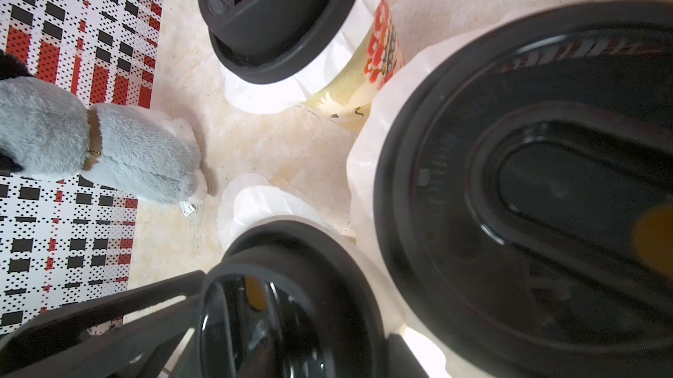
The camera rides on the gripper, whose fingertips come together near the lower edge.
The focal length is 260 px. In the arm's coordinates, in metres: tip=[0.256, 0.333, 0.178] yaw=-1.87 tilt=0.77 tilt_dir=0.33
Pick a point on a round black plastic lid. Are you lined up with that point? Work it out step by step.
Round black plastic lid: at (285, 287)
Spot straight below the gripper: (330, 359)
Error right in the image ≈ -0.005 m
Error up in the image ≈ 0.026 m
Image right, in the arm's axes = (cos(yaw), sin(yaw)) = (cos(-1.87), sin(-1.87)) = (-0.295, -0.956)
Image up, in the arm's axes = (-sin(yaw), cos(yaw)) = (0.956, -0.295)
Move = error right × image right + error up × image up = -0.005 × (-0.295, -0.956) + 0.026 × (0.956, -0.295) = (0.026, -0.003) m
New position = tip + move = (0.256, 0.333) + (0.026, -0.003) = (0.282, 0.330) m
Length of the move = √(0.026² + (-0.003)²) = 0.026 m
Lined up (within 0.02 m)? 0.026 ≥ 0.02, so no
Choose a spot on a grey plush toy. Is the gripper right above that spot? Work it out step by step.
Grey plush toy: at (30, 131)
Spot straight below the gripper: (330, 359)
Error right in the image ≈ -0.358 m
Error up in the image ≈ 0.150 m
Image right, in the arm's axes = (cos(yaw), sin(yaw)) = (cos(-1.87), sin(-1.87)) = (-0.295, -0.956)
Image up, in the arm's axes = (-sin(yaw), cos(yaw)) = (0.956, -0.295)
Move = error right × image right + error up × image up = -0.358 × (-0.295, -0.956) + 0.150 × (0.956, -0.295) = (0.249, 0.298) m
New position = tip + move = (0.256, 0.333) + (0.249, 0.298) = (0.505, 0.631) m
Length of the move = √(0.249² + 0.298²) = 0.388 m
Lined up (within 0.02 m)? 0.388 ≥ 0.02, so no
